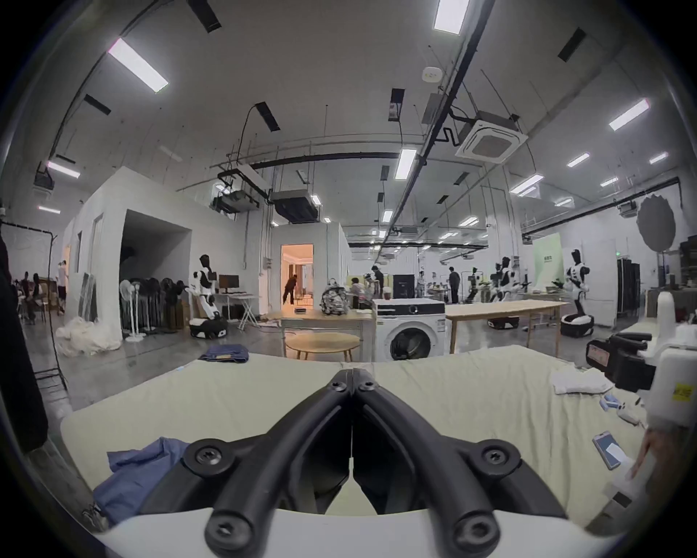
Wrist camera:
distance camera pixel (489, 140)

227.5 centimeters

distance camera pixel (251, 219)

616.0 centimeters

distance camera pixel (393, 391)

84.2 centimeters

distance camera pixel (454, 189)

768.4 centimeters

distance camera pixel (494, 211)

564.6 centimeters

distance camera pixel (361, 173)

737.2 centimeters

